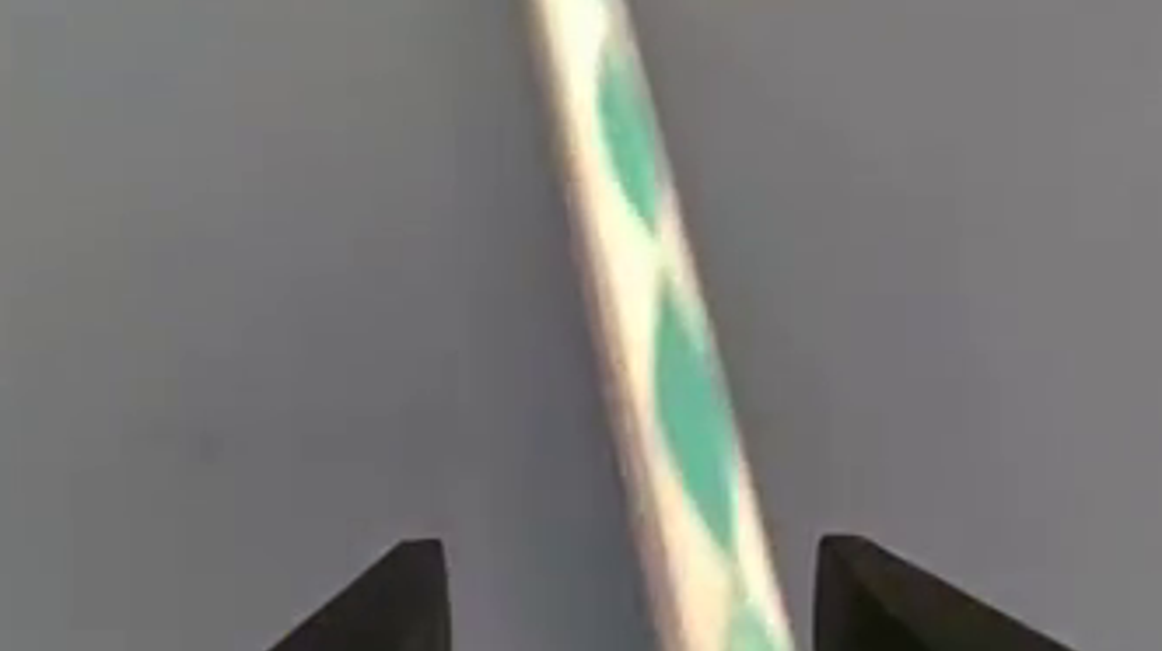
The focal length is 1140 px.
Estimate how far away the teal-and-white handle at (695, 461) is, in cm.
12.5
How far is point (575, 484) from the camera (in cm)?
13.3
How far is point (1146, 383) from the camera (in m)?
0.138
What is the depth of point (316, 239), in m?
0.127
